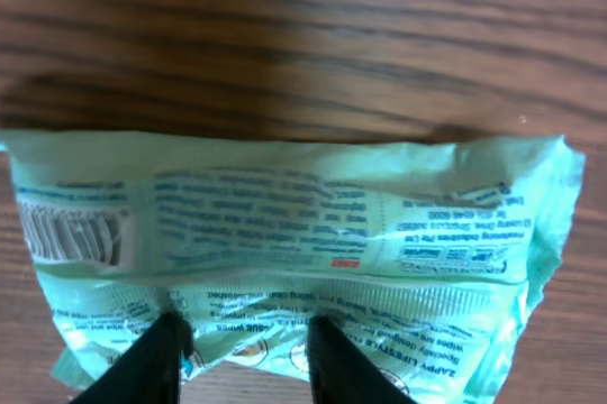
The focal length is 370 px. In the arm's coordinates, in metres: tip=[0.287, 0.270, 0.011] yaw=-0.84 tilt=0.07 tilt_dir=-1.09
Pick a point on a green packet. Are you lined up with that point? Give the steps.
Green packet: at (254, 235)
Going straight down, the gripper lands at: (252, 333)
Error right in the picture: about 0.001 m
Error up in the picture: about 0.028 m
Picture right, in the arm's axes = (cos(yaw), sin(yaw)) = (cos(-0.84), sin(-0.84)) = (0.667, -0.745)
Picture up, in the arm's axes = (-sin(yaw), cos(yaw)) = (0.745, 0.667)
Move = error right * picture right + error up * picture up = 0.001 * (0.667, -0.745) + 0.028 * (0.745, 0.667) = (0.022, 0.018) m
Goal = tip + move = (0.287, 0.270) + (0.022, 0.018) = (0.309, 0.288) m
Distance to move = sqrt(0.022^2 + 0.018^2) = 0.028 m
Lined up (within 0.02 m)? 0.028 >= 0.02, so no
